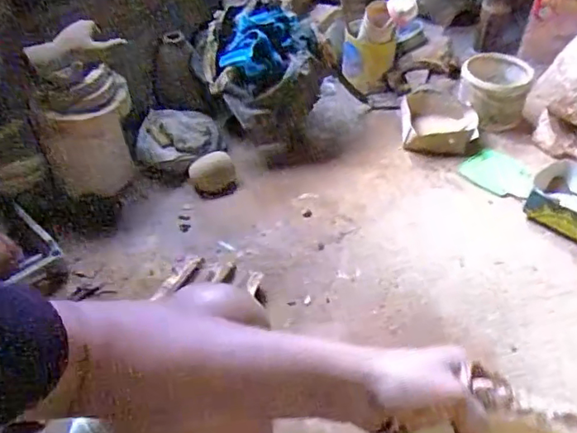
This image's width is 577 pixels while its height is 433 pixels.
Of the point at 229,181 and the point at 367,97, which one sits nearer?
the point at 229,181

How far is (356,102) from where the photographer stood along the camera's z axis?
1632 mm

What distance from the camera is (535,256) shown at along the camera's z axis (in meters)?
1.192

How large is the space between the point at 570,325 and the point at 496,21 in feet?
3.828

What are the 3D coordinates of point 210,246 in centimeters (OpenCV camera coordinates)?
(-16.9, 6.5, 121.4)

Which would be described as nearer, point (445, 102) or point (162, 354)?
point (162, 354)

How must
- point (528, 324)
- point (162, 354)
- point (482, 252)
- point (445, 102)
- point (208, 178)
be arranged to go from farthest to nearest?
1. point (445, 102)
2. point (208, 178)
3. point (482, 252)
4. point (528, 324)
5. point (162, 354)

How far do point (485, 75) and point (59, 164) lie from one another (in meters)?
1.125

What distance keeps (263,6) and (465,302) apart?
0.810 m

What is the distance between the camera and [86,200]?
122.3 cm

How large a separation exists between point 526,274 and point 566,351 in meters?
0.178

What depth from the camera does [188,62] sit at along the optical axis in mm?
1379

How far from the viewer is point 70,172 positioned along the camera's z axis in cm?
118.2

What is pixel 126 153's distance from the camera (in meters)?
1.257

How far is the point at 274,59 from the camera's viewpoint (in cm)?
131.7

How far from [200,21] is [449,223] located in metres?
0.796

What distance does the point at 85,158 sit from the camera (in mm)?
1196

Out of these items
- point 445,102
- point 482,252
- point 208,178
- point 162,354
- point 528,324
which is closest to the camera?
point 162,354

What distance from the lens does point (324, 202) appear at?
1.294 metres

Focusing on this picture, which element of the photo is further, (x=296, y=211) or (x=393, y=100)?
(x=393, y=100)

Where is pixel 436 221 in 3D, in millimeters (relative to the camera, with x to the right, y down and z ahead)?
(331, 12, 1256)

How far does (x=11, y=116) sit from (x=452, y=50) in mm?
1376

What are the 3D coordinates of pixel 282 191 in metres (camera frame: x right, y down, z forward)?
(-0.015, -0.060, 1.340)
